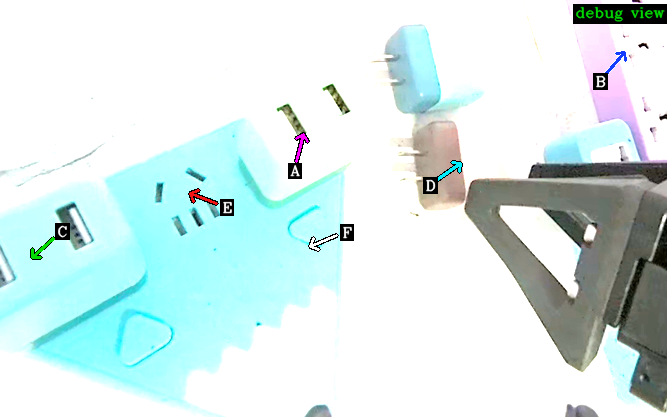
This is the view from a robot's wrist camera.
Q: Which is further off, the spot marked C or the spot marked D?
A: the spot marked D
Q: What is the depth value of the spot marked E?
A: 0.223 meters
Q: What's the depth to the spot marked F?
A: 0.226 meters
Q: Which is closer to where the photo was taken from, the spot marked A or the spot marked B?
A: the spot marked A
